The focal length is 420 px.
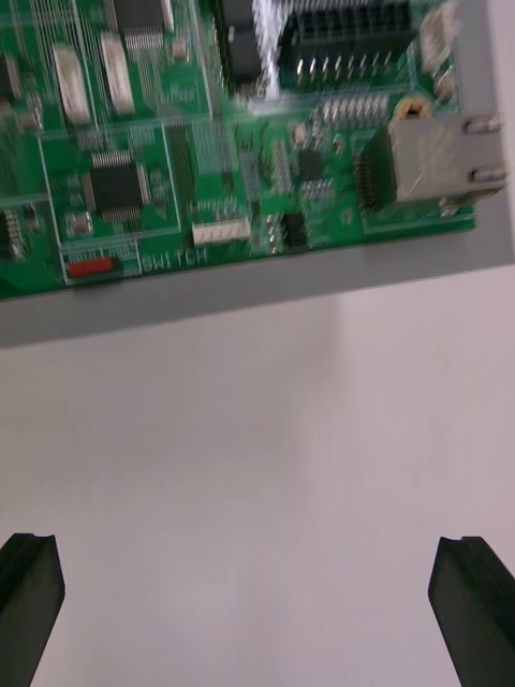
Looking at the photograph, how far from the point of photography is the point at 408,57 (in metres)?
0.10

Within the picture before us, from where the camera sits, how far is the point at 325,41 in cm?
8.7

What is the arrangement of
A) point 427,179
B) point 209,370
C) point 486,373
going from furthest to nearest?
point 486,373
point 209,370
point 427,179

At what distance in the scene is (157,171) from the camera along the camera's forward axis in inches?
3.61

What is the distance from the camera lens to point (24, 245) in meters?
0.09

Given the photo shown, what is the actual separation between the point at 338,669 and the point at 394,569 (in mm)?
70

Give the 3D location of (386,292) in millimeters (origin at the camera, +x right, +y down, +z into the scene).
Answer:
(81, -31, 251)

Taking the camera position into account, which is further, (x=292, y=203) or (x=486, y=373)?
(x=486, y=373)

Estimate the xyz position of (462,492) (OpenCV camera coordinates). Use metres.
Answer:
(0.133, 0.093, 0.264)

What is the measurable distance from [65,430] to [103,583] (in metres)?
0.09

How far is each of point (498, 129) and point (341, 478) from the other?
0.685ft

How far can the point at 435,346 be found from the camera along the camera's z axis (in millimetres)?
256

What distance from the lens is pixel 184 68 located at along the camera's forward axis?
0.09m

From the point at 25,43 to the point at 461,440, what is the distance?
27.8 cm

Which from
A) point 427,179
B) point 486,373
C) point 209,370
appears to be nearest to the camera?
point 427,179

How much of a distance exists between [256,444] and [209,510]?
47 millimetres

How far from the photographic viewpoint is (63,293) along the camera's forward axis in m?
0.09

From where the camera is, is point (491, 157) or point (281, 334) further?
point (281, 334)

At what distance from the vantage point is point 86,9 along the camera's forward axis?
88 millimetres

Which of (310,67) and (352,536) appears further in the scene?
(352,536)

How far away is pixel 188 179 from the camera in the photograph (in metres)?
0.09

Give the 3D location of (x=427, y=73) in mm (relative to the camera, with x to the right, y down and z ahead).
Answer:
(41, -64, 98)

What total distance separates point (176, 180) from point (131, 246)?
0.057ft
